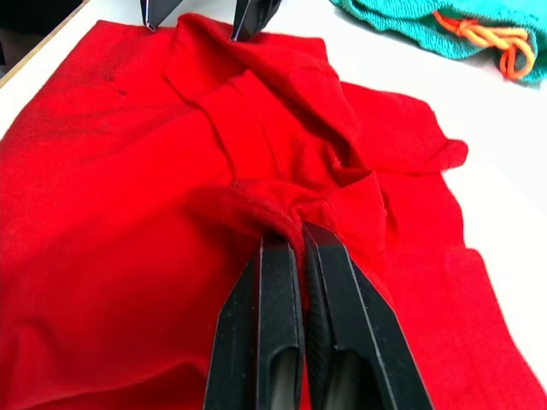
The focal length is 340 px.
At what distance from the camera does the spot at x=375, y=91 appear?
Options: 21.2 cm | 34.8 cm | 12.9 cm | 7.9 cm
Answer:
21.2 cm
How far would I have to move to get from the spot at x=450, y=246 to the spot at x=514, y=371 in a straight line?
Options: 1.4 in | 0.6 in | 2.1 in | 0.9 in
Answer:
2.1 in
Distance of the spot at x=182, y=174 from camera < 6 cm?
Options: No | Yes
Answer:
No
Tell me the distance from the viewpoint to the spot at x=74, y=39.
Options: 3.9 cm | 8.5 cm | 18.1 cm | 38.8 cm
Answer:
18.1 cm
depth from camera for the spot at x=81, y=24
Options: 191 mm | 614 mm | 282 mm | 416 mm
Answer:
191 mm
